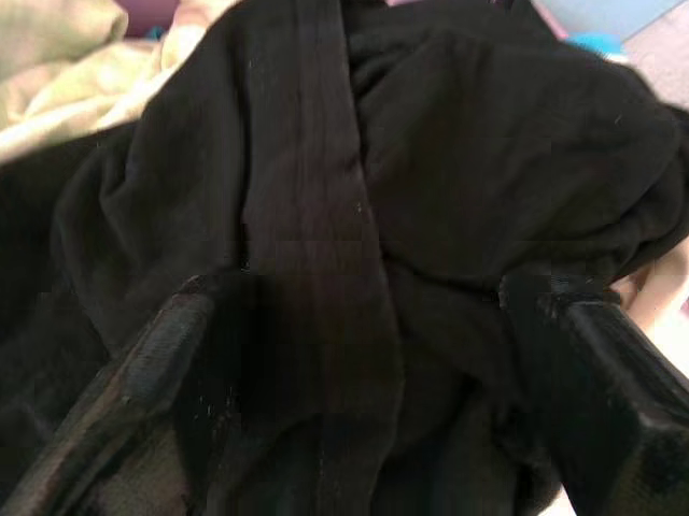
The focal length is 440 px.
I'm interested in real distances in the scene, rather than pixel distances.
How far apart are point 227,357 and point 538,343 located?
6.1 centimetres

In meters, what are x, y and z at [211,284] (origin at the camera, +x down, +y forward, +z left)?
(0.006, 0.085, 0.026)

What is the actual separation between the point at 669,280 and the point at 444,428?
0.080m

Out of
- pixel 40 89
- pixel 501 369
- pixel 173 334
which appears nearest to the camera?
pixel 173 334

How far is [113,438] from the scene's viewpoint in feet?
0.177

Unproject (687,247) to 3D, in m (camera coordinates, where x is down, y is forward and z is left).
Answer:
(-0.001, 0.120, -0.095)

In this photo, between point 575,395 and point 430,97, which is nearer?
point 575,395

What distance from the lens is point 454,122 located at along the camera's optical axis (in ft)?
0.368

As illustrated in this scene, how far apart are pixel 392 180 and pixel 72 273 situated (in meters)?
0.084

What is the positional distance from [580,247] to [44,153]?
0.467ft

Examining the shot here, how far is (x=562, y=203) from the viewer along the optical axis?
0.353 feet

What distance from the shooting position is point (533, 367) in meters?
0.088

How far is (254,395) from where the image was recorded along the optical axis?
9.7cm

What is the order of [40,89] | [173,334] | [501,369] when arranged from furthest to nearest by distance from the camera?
1. [40,89]
2. [501,369]
3. [173,334]

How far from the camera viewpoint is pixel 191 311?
0.235 ft

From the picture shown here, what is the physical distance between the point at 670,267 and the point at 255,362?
117 mm

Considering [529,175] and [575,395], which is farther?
[529,175]

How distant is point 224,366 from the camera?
0.275 feet

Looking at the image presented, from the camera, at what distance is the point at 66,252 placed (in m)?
0.111

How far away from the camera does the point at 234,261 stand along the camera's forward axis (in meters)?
0.108

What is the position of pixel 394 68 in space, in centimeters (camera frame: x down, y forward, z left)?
(-5.1, 12.0, -1.4)

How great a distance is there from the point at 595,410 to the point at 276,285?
67 mm

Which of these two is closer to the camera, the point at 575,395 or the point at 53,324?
the point at 575,395
